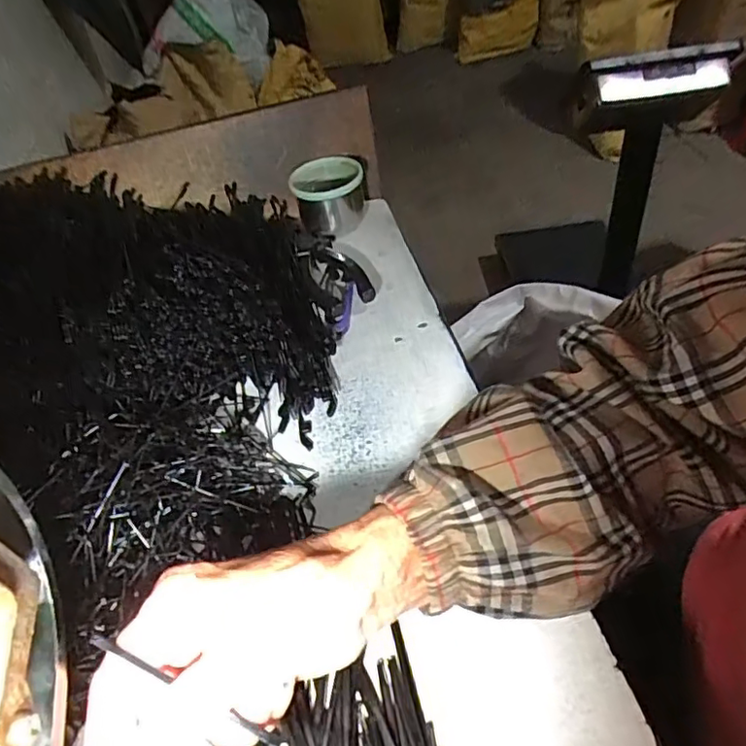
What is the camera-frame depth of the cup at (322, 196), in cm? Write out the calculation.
Edge pixels: (329, 155), (329, 237)
Real size parallel to the image plane ≈ 7.9 cm
Size in the image = 237 − 155 = 82 px
Focal length ≈ 580 px
Distance from the camera = focal length × real size / size in the image = 580 × 7.9 / 82 = 55.9 cm
